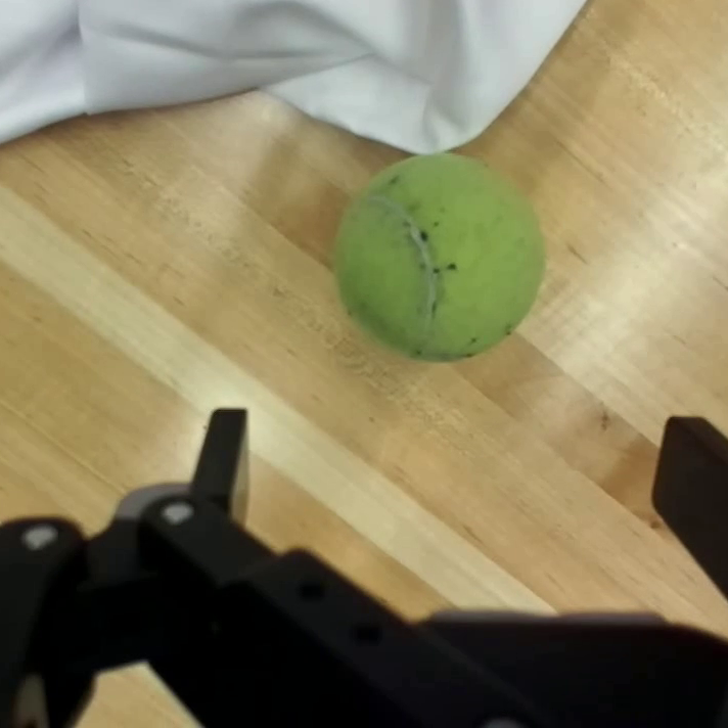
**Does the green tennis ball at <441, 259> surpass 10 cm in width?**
No

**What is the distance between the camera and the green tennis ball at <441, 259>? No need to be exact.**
About 0.20 m

